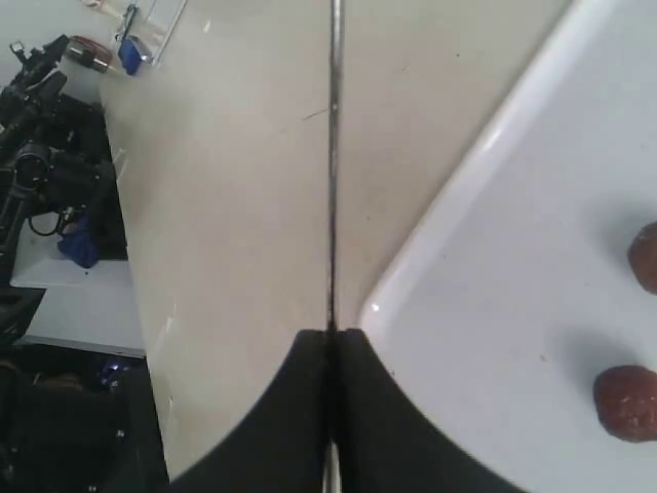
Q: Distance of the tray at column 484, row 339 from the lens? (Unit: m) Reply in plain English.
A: From the viewpoint of this photo, the tray at column 484, row 339 is 0.253 m away.
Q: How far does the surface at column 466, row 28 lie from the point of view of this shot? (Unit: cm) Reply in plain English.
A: In this image, the depth of the surface at column 466, row 28 is roughly 34.7 cm.
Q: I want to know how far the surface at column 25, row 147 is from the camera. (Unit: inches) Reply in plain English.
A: The surface at column 25, row 147 appears at a camera distance of 40.2 in.
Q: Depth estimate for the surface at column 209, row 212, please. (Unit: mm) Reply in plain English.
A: Measured from the camera, the surface at column 209, row 212 is 606 mm away.
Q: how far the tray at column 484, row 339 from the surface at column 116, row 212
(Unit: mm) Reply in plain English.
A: Measured point to point, the tray at column 484, row 339 and the surface at column 116, row 212 are 1042 mm apart.
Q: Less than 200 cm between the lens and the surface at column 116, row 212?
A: yes
